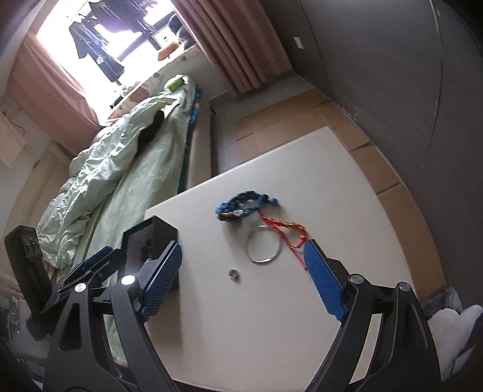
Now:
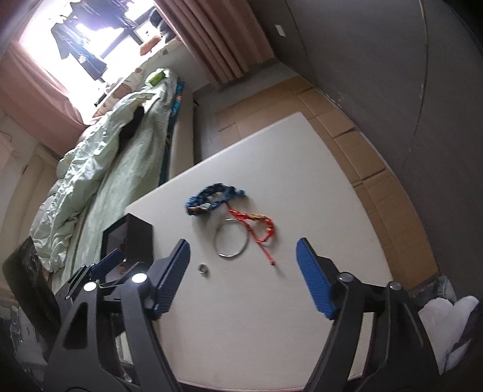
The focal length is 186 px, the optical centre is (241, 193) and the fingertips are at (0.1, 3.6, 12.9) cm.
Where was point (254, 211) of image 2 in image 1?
[287, 218]
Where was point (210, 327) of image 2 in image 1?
[237, 331]
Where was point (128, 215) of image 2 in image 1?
[154, 218]
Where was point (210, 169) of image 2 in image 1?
[240, 177]
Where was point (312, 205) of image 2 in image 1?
[343, 214]
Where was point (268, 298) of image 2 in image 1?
[299, 302]
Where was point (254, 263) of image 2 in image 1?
[286, 269]
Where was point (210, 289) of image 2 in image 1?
[240, 293]
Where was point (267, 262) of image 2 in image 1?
[300, 267]
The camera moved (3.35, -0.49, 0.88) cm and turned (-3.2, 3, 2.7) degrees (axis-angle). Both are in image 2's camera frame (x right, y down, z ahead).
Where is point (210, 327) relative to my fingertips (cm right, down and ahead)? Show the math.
In image 1: (237, 331)
Lens distortion: too large to triangulate
Depth by eye ≈ 18.6 cm
Right of the camera ≈ -4.0 cm
Down from the camera ≈ 16.7 cm
From the fingertips = (right, down, depth) − fingertips = (-4.0, 16.7, 18.6) − (0.1, 3.6, 12.9) = (-4.1, 13.1, 5.7) cm
Between the fingers? no
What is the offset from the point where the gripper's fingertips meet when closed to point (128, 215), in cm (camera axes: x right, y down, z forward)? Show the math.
In image 1: (154, 218)
Lens distortion: too large to triangulate
Depth by eye ≈ 27.4 cm
Right of the camera ≈ -19.5 cm
Down from the camera ≈ 3.8 cm
From the fingertips = (right, down, depth) − fingertips = (-19.5, 3.8, 27.4) − (0.1, 3.6, 12.9) = (-19.6, 0.2, 14.5) cm
Between the fingers? no
